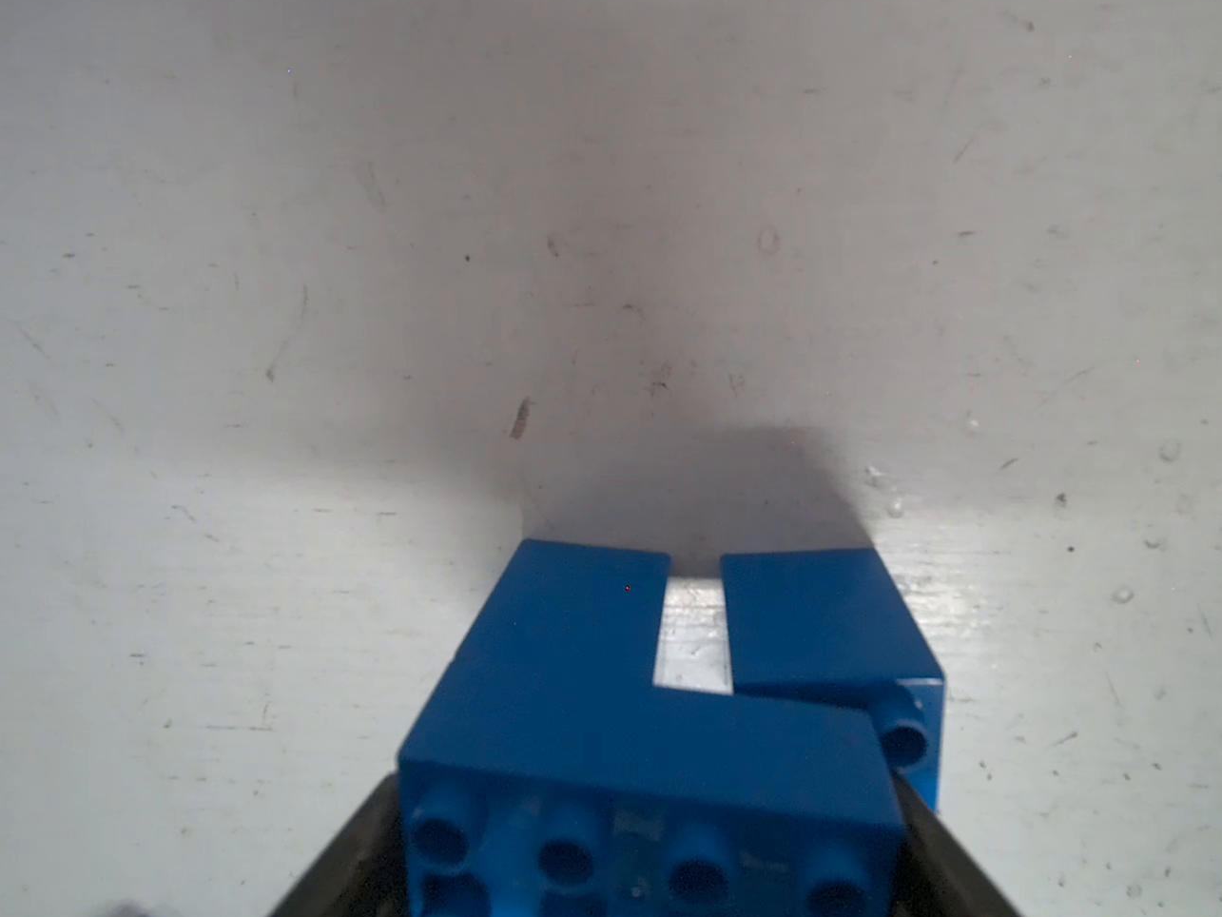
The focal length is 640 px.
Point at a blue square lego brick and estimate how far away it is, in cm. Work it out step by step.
Position in the image: (824, 638)
Endpoints: (733, 685), (942, 675)
Span in the image = √((942 − 733)² + (685 − 675)²) = 209 px
Actual span ≈ 3.1 cm
Depth = focal length × actual span ÷ span in the image = 640 × 3.1 ÷ 209 = 9.5 cm
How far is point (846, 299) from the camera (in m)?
0.112
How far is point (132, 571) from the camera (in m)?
0.144
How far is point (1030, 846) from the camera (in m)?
0.148
